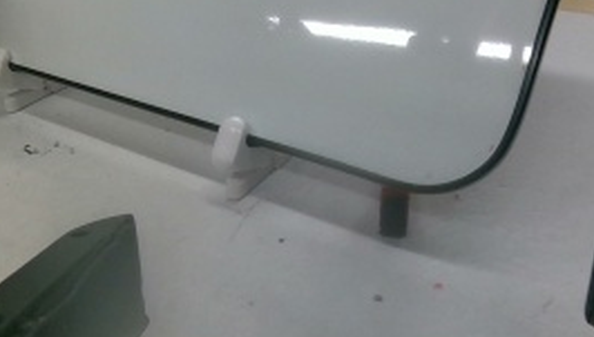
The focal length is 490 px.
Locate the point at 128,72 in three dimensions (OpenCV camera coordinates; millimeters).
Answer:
(-80, -45, 238)

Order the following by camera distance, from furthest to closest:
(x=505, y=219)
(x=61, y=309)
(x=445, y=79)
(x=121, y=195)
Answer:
(x=121, y=195) → (x=505, y=219) → (x=445, y=79) → (x=61, y=309)

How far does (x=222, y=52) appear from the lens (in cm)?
21.3

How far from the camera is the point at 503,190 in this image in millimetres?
204

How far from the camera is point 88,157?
25.0cm

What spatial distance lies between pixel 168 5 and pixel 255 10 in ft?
0.157

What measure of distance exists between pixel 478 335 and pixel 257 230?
0.303 ft

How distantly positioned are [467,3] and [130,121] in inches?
7.33

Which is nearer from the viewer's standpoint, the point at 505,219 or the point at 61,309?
the point at 61,309

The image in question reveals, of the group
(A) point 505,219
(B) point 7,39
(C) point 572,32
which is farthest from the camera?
(C) point 572,32

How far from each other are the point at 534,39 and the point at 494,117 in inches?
1.09

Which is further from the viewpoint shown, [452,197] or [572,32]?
[572,32]

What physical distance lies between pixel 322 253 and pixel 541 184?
10.2 centimetres

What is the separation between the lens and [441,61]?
17.0 cm

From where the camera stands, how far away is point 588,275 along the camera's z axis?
0.542ft

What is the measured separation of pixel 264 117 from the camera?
0.657 feet

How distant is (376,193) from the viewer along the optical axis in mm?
210

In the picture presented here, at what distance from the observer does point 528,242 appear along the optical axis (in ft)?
0.591

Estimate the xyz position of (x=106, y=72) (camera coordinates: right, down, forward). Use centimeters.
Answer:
(-9.3, -4.7, 24.5)

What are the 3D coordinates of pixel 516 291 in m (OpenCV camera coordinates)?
(0.077, 0.043, 0.163)

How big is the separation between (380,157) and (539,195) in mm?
77

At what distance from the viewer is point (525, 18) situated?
6.24 inches

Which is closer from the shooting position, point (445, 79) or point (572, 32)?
point (445, 79)
